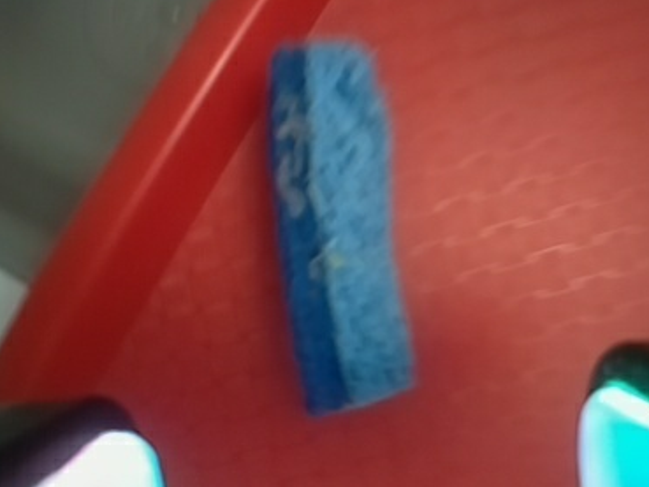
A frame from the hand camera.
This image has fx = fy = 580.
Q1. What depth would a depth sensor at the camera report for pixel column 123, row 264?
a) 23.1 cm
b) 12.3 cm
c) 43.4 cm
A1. b

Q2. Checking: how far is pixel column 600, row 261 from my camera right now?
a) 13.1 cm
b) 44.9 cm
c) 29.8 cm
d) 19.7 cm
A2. a

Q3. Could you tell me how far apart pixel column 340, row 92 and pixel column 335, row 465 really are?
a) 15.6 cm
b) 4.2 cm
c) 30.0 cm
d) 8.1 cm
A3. d

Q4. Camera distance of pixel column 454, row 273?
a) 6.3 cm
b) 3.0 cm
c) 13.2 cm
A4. c

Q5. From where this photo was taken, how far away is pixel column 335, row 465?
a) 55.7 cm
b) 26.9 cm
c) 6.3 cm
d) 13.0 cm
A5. d

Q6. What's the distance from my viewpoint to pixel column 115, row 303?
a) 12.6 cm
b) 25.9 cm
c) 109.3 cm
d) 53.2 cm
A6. a

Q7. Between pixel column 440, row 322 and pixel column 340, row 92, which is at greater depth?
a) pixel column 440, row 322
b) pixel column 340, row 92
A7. a

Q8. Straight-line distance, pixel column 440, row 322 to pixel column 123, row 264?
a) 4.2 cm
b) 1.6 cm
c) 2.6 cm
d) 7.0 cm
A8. d

